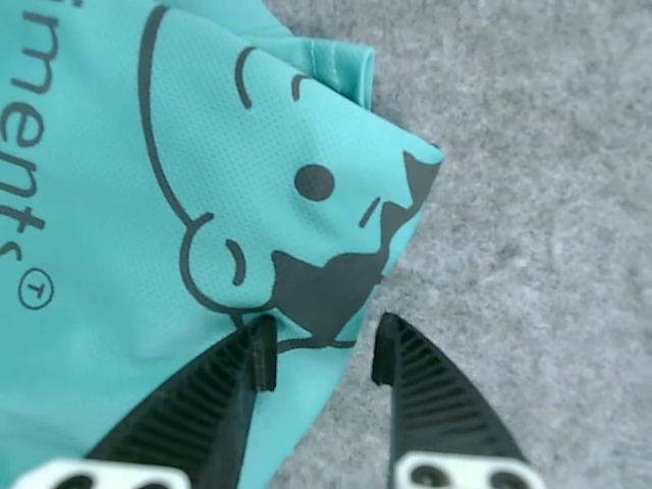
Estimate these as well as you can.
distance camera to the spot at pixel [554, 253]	6.0 inches
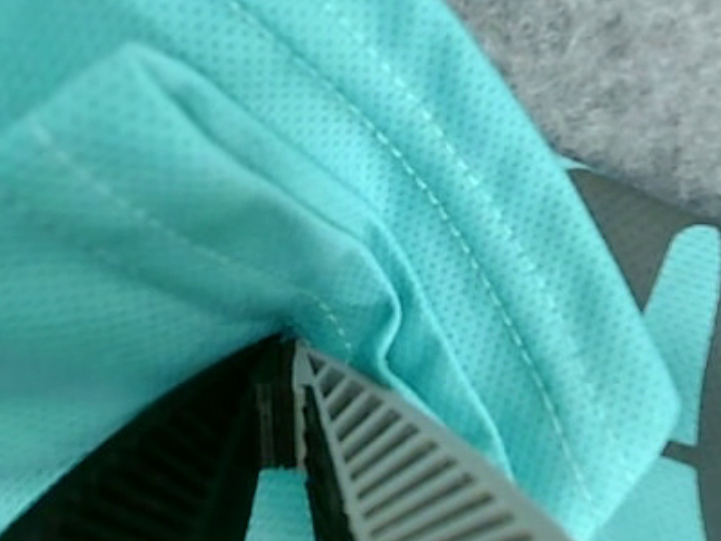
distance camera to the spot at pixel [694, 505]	5.5 inches
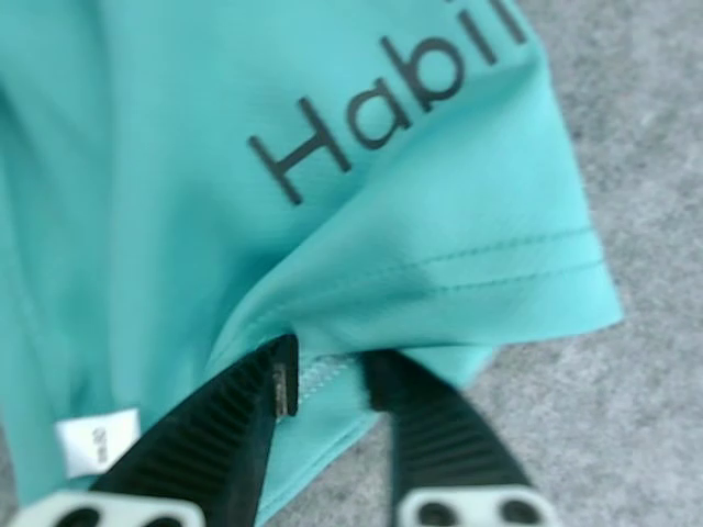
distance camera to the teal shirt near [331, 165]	4.7 inches
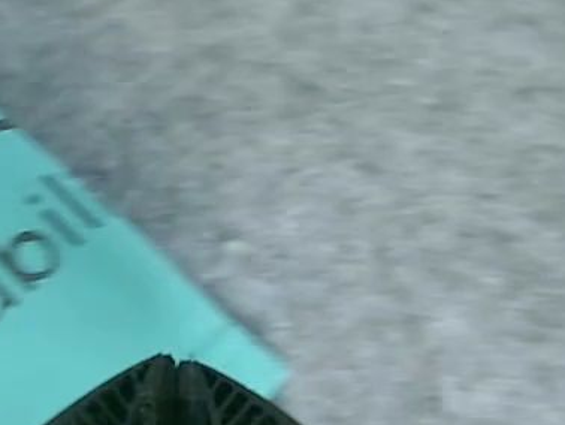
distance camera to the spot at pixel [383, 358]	7.1 inches
